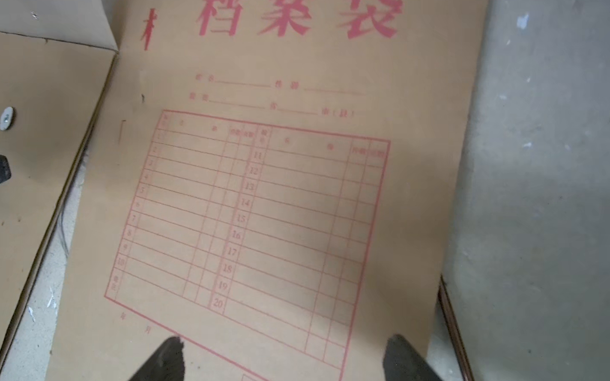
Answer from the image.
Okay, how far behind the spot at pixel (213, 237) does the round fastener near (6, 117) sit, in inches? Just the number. 3.3
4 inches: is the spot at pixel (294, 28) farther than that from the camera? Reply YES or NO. YES.
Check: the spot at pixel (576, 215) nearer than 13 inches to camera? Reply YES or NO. YES.
